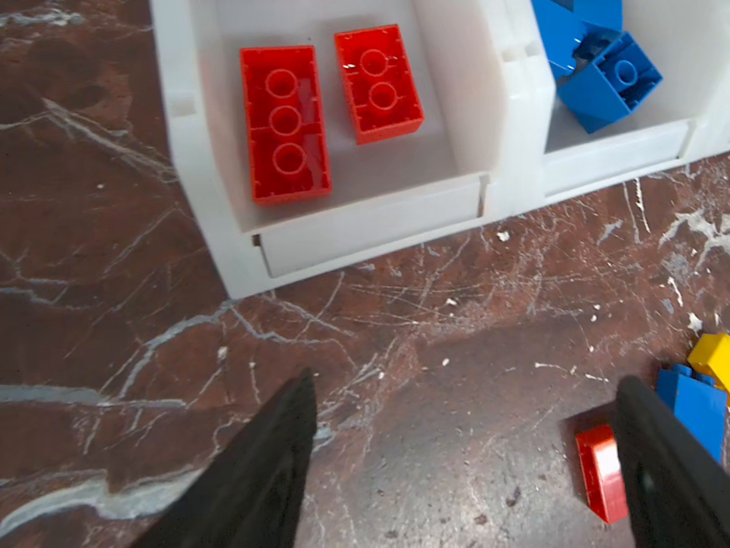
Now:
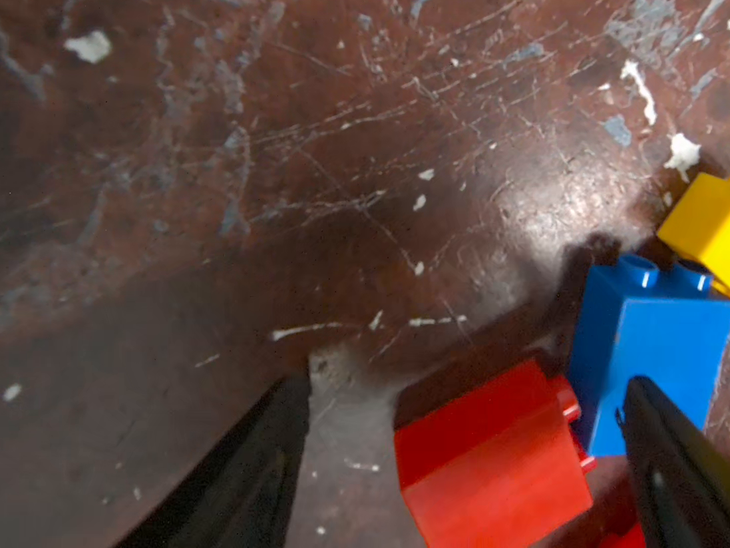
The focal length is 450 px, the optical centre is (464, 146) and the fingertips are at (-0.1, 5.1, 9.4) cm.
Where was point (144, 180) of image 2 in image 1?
[507, 285]
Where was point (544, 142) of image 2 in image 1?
[640, 304]
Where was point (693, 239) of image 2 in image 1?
[704, 359]
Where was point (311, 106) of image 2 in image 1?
[562, 270]
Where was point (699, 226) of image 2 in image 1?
[705, 352]
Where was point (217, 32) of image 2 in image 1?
[538, 238]
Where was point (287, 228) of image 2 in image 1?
[547, 316]
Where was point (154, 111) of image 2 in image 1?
[515, 261]
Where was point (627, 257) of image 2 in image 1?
[676, 364]
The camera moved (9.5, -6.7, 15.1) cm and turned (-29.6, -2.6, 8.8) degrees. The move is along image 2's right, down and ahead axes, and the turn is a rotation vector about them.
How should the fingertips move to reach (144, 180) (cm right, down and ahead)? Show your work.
In image 1: (507, 285)
Lens distortion: small
With the camera's turn undone = (507, 285) rotated by (29.6, 2.6, -8.8) degrees = (530, 38)
Disparity in x = 530 - 144 = 386 px
Pixels from centre = 530 - 464 = 66 px
Depth = (focal length · move right - pixels from centre · move ahead) / disparity = (450 · 9.5 - 66 · 15.1) / 386 = (4275 - 996.6) / 386 = 3278.4 / 386 = 8.5 cm
Right of the camera = (x - centre x) · depth / focal length = (144 - 464) · 8.5 / 450 = -6.0 cm
Down from the camera = (y - centre y) · depth / focal length = (180 - 146) · 8.5 / 450 = 0.6 cm
From the fingertips = (right, down, depth) - fingertips = (-6.0, 0.6, 8.5) - (-0.1, 5.1, 9.4) = (-5.9, -4.5, -0.9) cm
Is that point where the fingertips would close? no
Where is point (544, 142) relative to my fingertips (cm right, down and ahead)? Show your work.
In image 1: (640, 304)
Lens distortion: small
With the camera's turn undone = (640, 304) rotated by (29.6, 2.6, -8.8) degrees = (663, 36)
Disparity in x = 663 - 544 = 119 px
Pixels from centre = 663 - 464 = 199 px
Depth = (focal length · move right - pixels from centre · move ahead) / disparity = (450 · 9.5 - 199 · 15.1) / 119 = (4275 - 3004.9) / 119 = 1270.1 / 119 = 10.7 cm
Right of the camera = (x - centre x) · depth / focal length = (544 - 464) · 10.7 / 450 = 1.9 cm
Down from the camera = (y - centre y) · depth / focal length = (142 - 146) · 10.7 / 450 = -0.1 cm
From the fingertips = (right, down, depth) - fingertips = (1.9, -0.1, 10.7) - (-0.1, 5.1, 9.4) = (2.0, -5.2, 1.3) cm
Is that point where the fingertips would close? no
